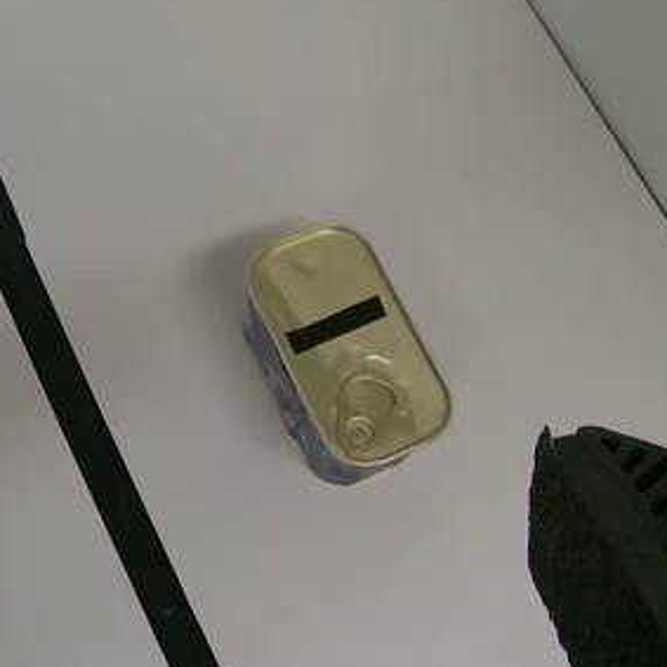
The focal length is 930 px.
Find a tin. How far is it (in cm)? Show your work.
Pixel: (345, 364)
Opposite edges: (283, 242), (393, 463)
Apparent size = sqrt((393 - 283)^2 + (463 - 242)^2) = 247 px
True size: about 10.2 cm
Depth = focal length * true size / apparent size = 930 * 10.2 / 247 = 38.4 cm
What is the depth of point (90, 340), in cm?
40.7
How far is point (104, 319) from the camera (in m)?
0.41
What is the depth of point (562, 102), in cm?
49.0
